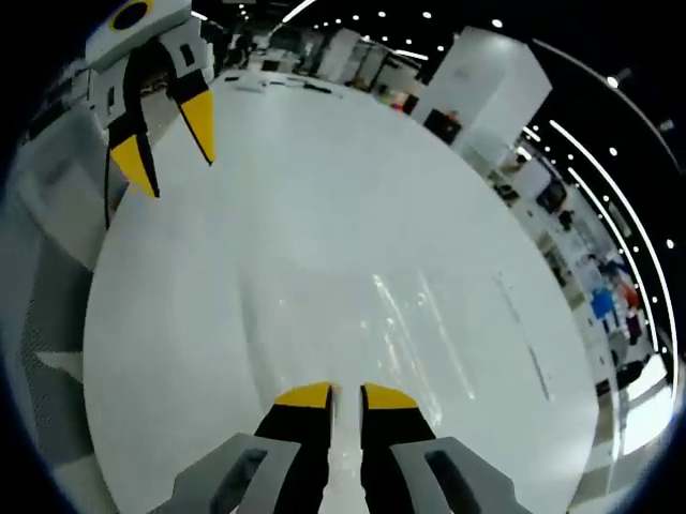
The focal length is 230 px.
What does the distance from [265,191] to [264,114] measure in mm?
327

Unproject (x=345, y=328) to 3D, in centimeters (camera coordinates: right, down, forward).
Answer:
(0.1, 5.1, 19.6)

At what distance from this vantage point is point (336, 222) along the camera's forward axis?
0.891 feet

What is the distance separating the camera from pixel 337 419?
14.7 cm

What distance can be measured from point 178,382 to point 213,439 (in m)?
0.05

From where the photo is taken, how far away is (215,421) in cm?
11.3

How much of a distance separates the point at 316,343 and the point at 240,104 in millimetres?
612

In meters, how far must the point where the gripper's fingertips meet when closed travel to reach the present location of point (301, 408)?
0.06

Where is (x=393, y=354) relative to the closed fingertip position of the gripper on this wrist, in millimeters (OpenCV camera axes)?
(35, 23, 69)

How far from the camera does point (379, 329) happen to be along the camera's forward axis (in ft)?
0.68

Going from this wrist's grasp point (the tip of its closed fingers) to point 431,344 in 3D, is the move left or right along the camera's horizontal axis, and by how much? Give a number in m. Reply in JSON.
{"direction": "right", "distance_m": 0.081}

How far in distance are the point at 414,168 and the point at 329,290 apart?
43.5cm

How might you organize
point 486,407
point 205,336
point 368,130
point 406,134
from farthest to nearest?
point 406,134, point 368,130, point 486,407, point 205,336

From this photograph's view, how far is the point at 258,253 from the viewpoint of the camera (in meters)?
0.21

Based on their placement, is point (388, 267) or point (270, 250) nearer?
point (270, 250)

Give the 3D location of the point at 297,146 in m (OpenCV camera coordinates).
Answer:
(-0.085, -0.227, 0.359)

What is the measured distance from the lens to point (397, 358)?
7.72 inches

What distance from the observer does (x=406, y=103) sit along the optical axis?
2.22 metres

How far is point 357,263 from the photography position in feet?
0.80

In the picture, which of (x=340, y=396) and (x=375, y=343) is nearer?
(x=340, y=396)

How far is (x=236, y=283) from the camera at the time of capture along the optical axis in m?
0.18

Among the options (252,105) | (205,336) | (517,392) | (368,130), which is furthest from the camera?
(368,130)

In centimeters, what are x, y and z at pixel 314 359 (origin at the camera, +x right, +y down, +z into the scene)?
(-2.4, 7.0, 17.0)

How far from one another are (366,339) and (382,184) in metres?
0.28

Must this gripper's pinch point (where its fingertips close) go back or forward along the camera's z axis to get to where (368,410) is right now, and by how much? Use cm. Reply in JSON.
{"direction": "back", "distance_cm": 4.9}

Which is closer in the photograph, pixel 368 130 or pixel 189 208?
pixel 189 208

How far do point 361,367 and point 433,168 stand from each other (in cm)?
59.4
